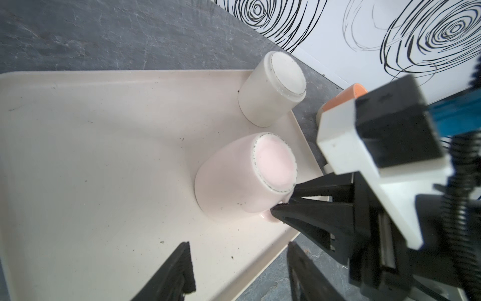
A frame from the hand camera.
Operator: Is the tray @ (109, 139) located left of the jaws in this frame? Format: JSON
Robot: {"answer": true}
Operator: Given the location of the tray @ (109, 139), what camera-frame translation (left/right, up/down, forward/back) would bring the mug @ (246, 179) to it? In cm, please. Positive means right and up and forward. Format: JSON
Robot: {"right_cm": -14.4, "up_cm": 3.4, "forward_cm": 4.0}
